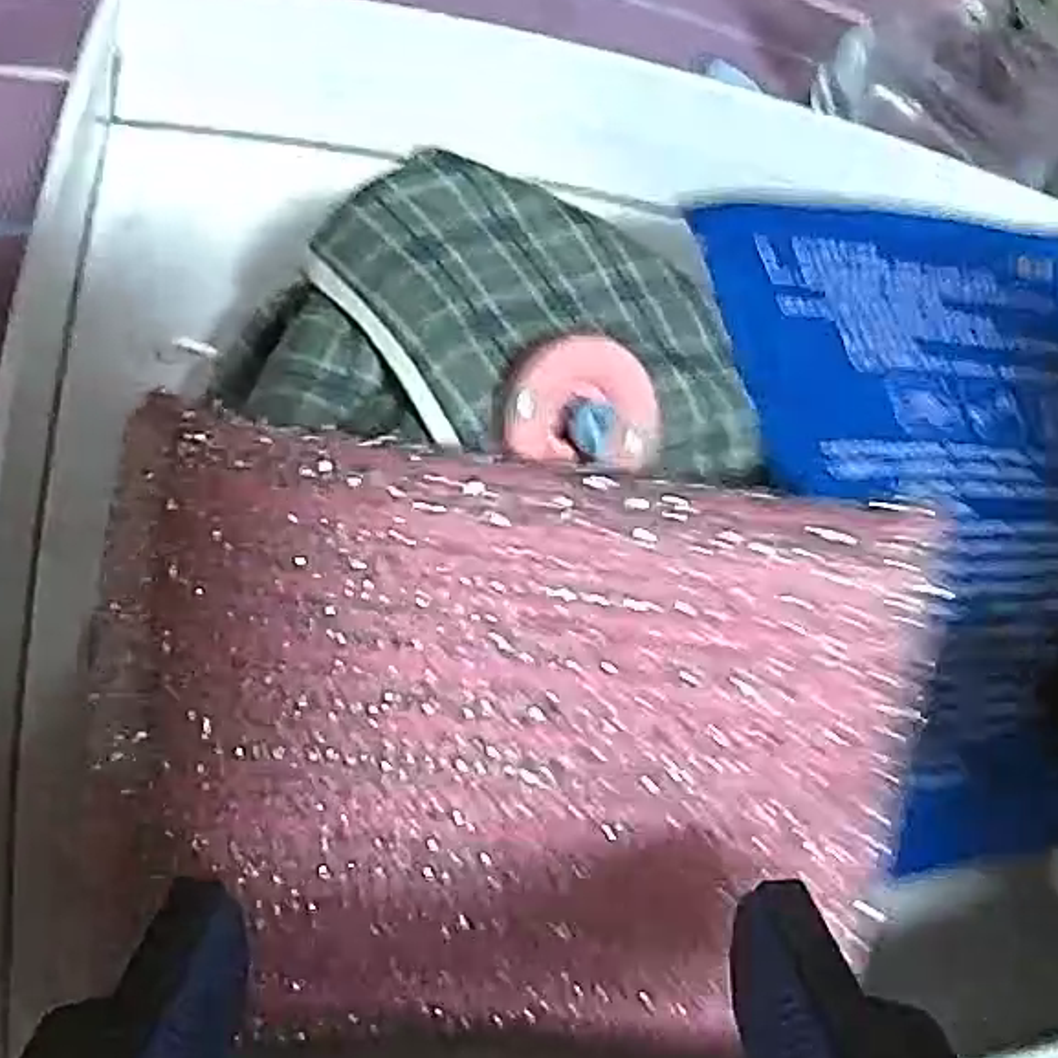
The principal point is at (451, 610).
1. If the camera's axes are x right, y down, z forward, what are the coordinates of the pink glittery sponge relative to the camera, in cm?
(0.0, 1.3, 13.1)
